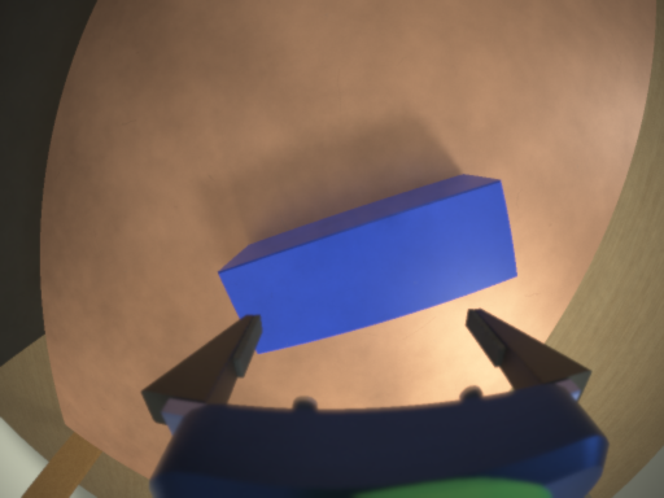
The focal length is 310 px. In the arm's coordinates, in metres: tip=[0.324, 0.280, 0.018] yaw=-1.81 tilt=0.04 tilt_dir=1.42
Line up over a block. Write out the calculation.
Block: pixel (375, 262)
Going straight down, the gripper lands at: (362, 277)
Gap right in the image ~ 0.006 m
Gap up in the image ~ 0.008 m
Image right, in the arm's axes = (cos(yaw), sin(yaw)) = (cos(-1.81), sin(-1.81)) = (-0.237, -0.972)
Image up, in the arm's axes = (-sin(yaw), cos(yaw)) = (0.972, -0.237)
Move = gap right * image right + gap up * image up = 0.006 * (-0.237, -0.972) + 0.008 * (0.972, -0.237) = (0.006, -0.008) m
Target = tip + move = (0.324, 0.280) + (0.006, -0.008) = (0.330, 0.272) m
Length of the move = sqrt(0.006**2 + (-0.008)**2) = 0.010 m
Already lined up (within 0.02 m)? 0.010 < 0.02, so yes
